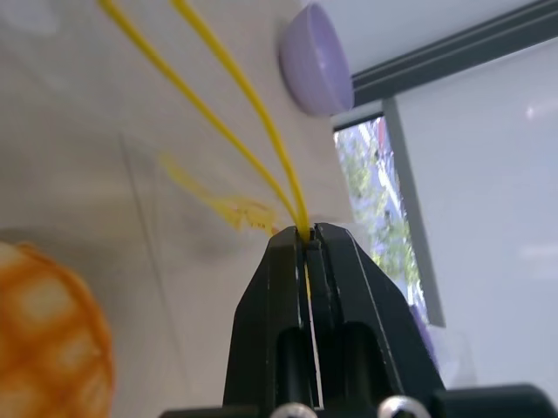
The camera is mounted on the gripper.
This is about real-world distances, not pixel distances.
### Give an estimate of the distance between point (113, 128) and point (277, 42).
30.2 cm

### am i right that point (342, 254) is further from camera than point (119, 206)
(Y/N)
N

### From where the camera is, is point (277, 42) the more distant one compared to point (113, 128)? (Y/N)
Y

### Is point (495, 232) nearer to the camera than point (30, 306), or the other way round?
point (30, 306)

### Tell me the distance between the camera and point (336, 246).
7.8 cm

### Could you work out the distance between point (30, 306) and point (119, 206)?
7.7 cm

